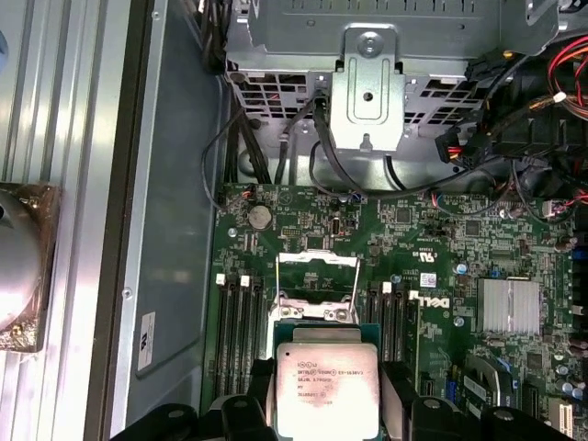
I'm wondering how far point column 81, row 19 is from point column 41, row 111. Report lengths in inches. 4.1 in
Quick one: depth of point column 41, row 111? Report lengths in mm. 369 mm
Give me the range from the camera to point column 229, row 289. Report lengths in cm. 30.6 cm
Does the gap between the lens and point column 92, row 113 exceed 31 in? No
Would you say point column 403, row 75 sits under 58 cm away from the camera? Yes
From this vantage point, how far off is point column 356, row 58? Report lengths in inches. 9.5 in
